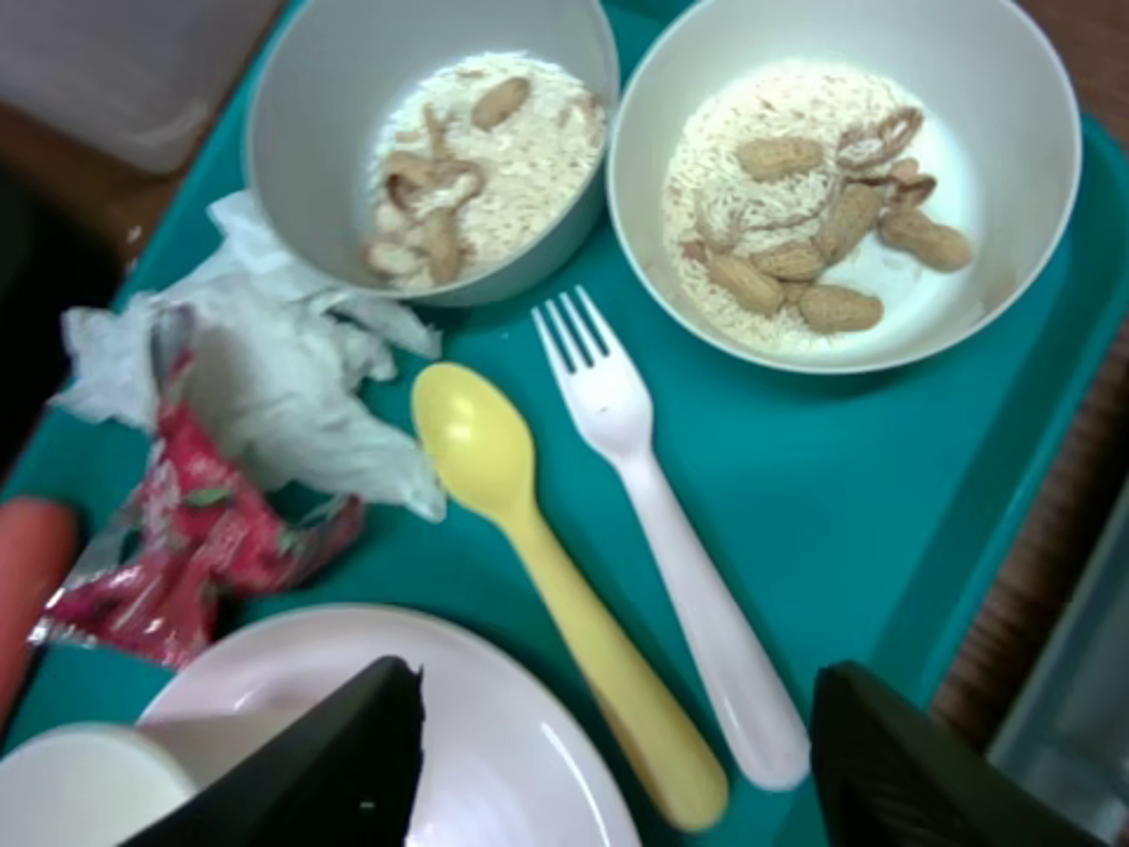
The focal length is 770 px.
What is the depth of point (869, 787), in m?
0.076
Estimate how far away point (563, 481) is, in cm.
24.7
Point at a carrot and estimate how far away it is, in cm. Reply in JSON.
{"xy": [22, 544], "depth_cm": 26.4}
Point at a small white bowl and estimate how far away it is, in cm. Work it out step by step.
Location: (963, 50)
Edge pixels: (608, 187), (1076, 187)
Span in pixels = 1076 − 608 = 468 px
True span ≈ 12.0 cm
Distance from the camera = focal length × true span ÷ span in pixels = 770 × 12.0 ÷ 468 = 19.7 cm
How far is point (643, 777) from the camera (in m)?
0.220
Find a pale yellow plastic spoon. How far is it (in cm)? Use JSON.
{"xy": [471, 427], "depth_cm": 24.4}
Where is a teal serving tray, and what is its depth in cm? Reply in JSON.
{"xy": [859, 478], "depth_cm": 22.9}
